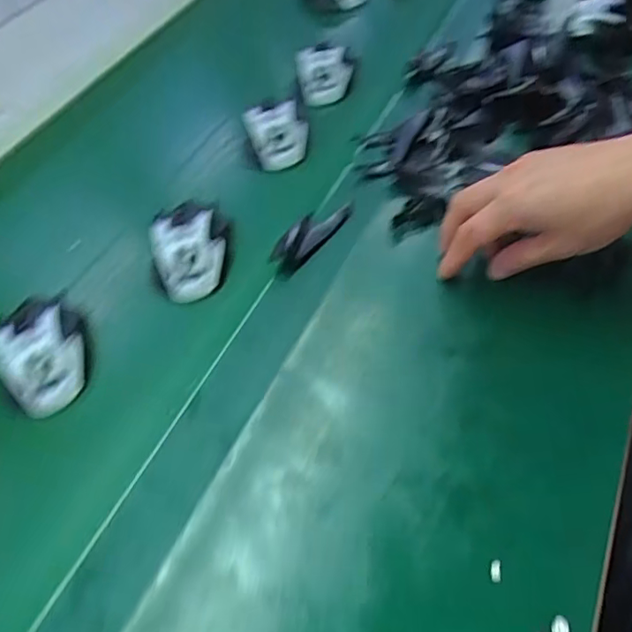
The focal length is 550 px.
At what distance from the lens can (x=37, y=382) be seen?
1.418ft

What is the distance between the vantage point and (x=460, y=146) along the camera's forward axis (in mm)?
552

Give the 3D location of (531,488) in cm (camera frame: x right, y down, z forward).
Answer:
(14.6, 11.7, 37.4)

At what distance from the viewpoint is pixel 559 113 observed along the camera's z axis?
22.23 inches

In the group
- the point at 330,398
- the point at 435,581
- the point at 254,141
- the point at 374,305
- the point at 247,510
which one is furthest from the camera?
the point at 254,141

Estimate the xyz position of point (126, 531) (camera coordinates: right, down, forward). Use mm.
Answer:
(-126, 144, 368)

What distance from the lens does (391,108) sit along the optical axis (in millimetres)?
602

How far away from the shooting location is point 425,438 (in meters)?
0.39

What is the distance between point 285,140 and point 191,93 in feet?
2.40

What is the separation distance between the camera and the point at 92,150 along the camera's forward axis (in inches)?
42.68

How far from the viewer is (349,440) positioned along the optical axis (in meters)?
0.40

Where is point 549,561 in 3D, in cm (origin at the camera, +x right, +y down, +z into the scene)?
(14.4, 15.2, 34.1)

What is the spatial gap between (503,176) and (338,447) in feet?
0.76

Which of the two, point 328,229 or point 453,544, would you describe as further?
point 328,229

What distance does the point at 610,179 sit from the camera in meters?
0.36

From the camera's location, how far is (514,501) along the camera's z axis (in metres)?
0.37

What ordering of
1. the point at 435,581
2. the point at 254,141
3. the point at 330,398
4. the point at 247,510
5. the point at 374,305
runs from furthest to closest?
the point at 254,141, the point at 374,305, the point at 330,398, the point at 247,510, the point at 435,581

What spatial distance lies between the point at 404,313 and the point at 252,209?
27.7 cm

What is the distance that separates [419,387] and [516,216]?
0.14m

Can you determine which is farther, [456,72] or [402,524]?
[456,72]

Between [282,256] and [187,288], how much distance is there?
89 mm

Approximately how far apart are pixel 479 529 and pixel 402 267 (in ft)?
0.74

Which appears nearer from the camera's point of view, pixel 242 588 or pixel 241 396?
pixel 242 588
